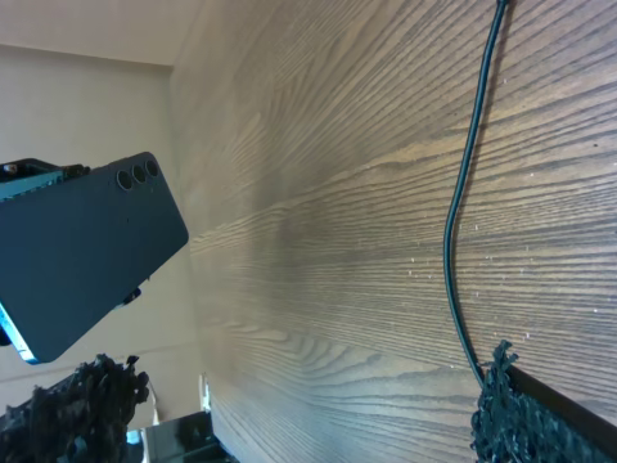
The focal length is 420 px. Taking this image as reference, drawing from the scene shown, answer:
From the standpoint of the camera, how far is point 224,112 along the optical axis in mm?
664

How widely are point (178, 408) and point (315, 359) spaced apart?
1.897ft

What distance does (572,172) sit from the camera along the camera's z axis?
8.33 inches

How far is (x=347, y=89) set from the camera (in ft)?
1.217

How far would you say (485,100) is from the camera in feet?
0.824

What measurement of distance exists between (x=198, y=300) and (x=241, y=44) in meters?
0.564

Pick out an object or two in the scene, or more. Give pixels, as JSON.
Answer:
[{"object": "cable", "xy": [449, 245]}]

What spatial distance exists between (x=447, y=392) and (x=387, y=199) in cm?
15.2

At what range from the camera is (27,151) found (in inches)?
32.24

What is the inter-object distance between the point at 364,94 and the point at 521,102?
0.480ft

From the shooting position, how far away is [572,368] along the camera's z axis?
222mm

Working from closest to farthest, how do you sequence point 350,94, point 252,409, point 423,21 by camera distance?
point 423,21 → point 350,94 → point 252,409

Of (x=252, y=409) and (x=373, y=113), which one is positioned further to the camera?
(x=252, y=409)

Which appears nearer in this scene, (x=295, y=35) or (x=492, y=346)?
(x=492, y=346)

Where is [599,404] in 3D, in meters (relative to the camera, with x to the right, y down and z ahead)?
(0.149, 0.089, 0.211)

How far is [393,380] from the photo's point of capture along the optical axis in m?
0.354

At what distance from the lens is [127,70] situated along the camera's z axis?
92.4 cm

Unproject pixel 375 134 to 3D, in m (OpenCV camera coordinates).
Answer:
(0.056, -0.080, 0.343)
